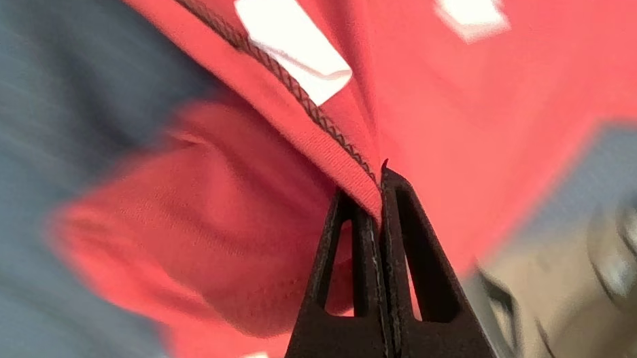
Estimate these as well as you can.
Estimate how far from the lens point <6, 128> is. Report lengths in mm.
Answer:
160 millimeters.
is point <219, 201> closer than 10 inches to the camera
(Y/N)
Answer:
Y.
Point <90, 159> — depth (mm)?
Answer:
169 millimeters.
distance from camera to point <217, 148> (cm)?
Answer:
16.3 centimeters.
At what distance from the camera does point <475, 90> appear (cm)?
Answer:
20.9 centimeters.
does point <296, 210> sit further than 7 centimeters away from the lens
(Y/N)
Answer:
Y.
